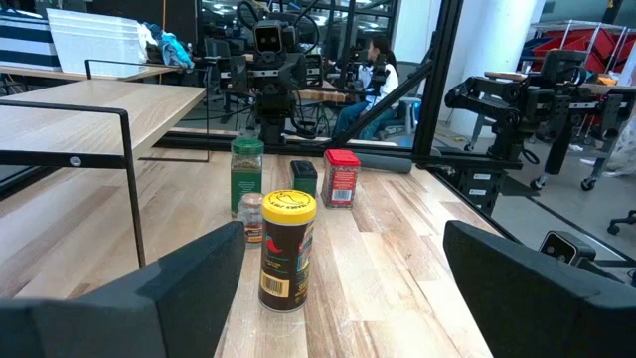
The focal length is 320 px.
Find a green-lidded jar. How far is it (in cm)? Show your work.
Location: (245, 172)
Endpoints: (231, 177), (261, 177)
Size in the image = 261 − 231 = 30 px
True size ≈ 4.2 cm
Depth = focal length × true size ÷ size in the image = 320 × 4.2 ÷ 30 = 44.8 cm
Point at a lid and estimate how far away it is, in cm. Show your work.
Location: (288, 204)
Endpoints: (262, 207), (315, 207)
Size in the image = 315 − 262 = 53 px
True size ≈ 4.6 cm
Depth = focal length × true size ÷ size in the image = 320 × 4.6 ÷ 53 = 27.8 cm
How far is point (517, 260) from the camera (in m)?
0.075
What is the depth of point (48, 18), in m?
1.974
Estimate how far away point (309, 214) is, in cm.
28.0
